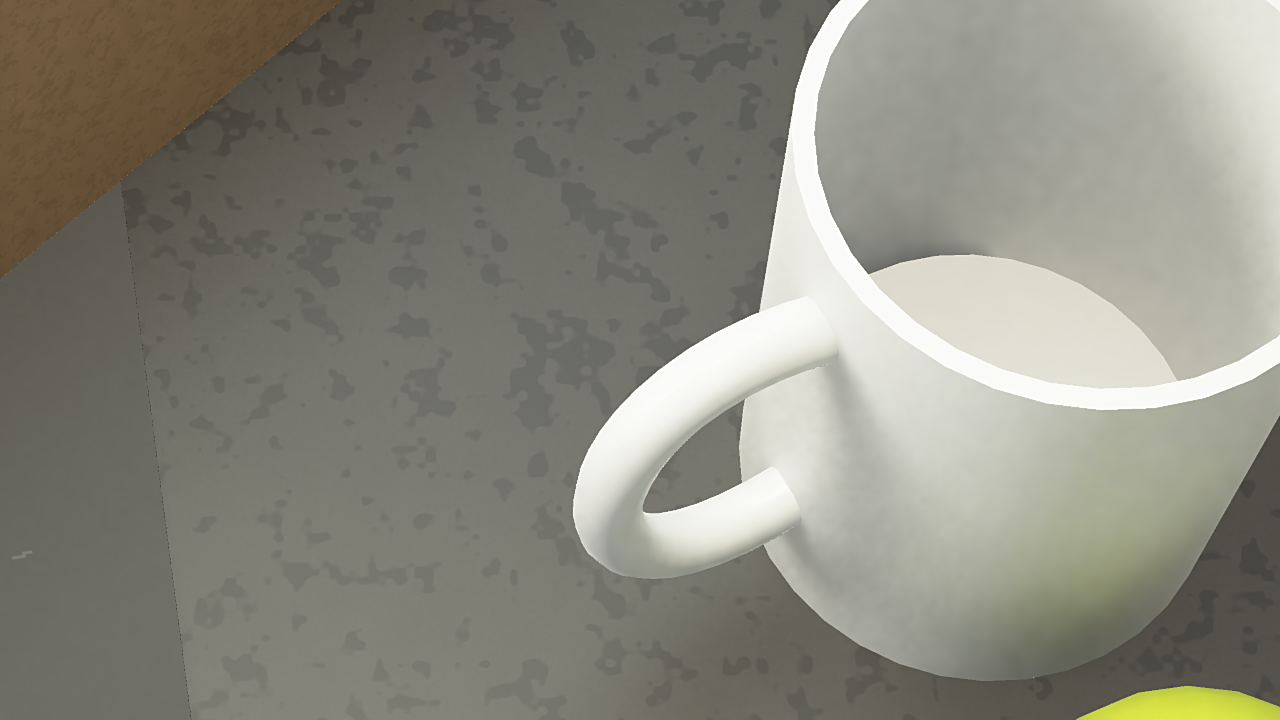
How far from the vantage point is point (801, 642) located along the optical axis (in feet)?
1.41

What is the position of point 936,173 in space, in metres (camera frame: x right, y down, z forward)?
(0.048, -0.030, 0.434)

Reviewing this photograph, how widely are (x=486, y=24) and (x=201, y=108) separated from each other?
0.05 meters

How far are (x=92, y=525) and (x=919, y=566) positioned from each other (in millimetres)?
136

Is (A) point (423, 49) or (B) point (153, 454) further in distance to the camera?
(A) point (423, 49)

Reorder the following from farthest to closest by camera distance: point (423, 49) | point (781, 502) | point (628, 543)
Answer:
point (423, 49), point (781, 502), point (628, 543)

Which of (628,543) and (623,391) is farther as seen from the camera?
(623,391)

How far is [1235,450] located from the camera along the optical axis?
37.1cm

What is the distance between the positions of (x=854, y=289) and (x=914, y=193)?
0.305 feet

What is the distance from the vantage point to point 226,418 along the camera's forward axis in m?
0.45

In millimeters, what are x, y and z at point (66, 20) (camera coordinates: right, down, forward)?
(-90, -53, 419)

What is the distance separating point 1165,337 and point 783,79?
0.08m

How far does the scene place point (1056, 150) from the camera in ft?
1.41

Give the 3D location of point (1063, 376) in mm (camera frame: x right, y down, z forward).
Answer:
(71, 3, 451)

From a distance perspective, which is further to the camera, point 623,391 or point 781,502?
point 623,391

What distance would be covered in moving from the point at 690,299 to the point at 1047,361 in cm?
6.1

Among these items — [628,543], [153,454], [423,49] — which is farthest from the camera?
[423,49]

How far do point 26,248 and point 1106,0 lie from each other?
18.6 cm

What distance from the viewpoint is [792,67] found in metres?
0.48

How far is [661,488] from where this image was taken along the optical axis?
1.452ft

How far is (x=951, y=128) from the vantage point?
16.64 inches

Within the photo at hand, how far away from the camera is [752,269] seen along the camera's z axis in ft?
1.52

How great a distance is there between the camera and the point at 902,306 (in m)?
0.46
